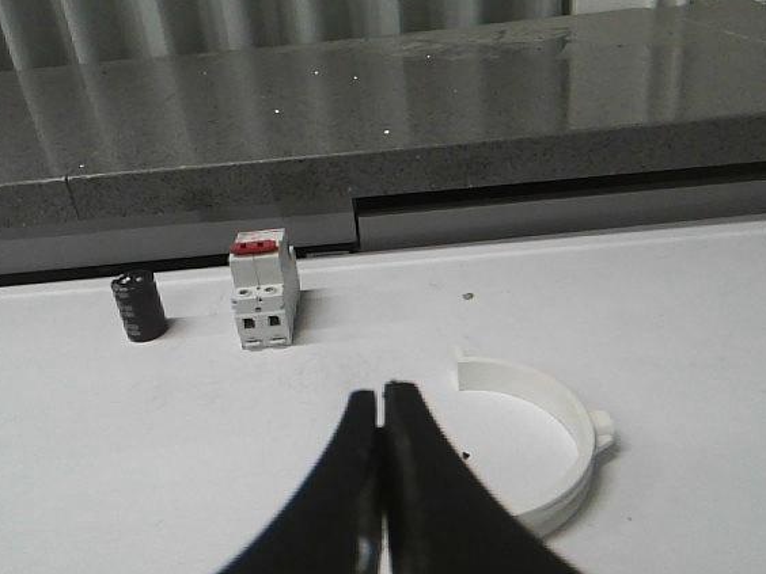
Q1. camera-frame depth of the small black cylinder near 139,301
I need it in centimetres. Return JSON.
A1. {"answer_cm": 48}

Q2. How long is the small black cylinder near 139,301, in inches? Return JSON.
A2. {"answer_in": 2}

